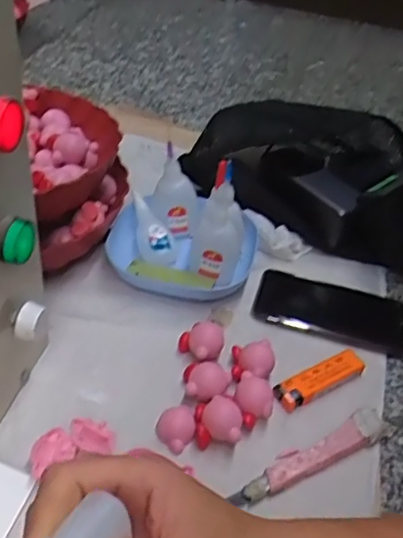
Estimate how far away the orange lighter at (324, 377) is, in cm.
47.9
